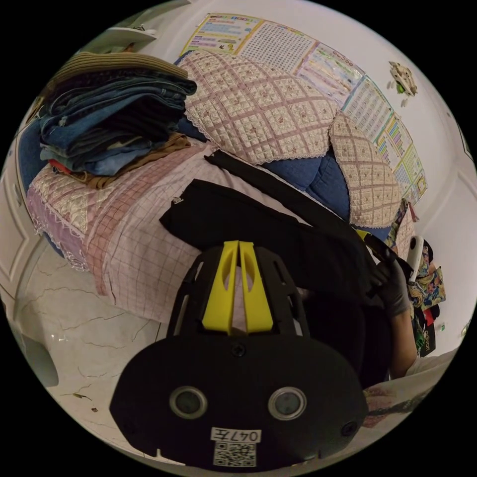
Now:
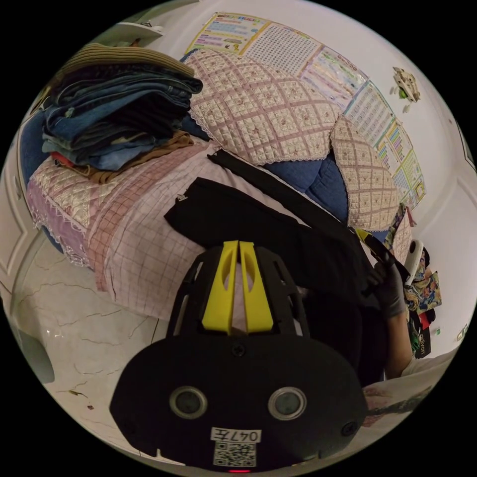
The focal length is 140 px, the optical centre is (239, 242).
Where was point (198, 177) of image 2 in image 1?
[194, 179]
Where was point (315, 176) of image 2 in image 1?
[315, 173]
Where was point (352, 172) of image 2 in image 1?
[352, 169]
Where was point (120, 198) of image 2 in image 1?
[117, 202]
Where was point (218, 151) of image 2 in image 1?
[215, 152]
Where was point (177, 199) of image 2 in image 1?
[173, 202]
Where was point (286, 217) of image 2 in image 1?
[286, 216]
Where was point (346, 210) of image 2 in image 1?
[347, 208]
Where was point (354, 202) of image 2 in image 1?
[355, 199]
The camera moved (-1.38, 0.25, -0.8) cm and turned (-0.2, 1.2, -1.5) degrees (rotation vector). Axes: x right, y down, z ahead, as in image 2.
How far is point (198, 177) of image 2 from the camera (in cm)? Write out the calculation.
Same point in image 1: (194, 179)
Lens distortion: too large to triangulate
Estimated depth ~ 45.1 cm
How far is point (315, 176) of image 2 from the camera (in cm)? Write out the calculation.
Same point in image 1: (315, 173)
Lens distortion: too large to triangulate
Estimated depth ~ 94.7 cm
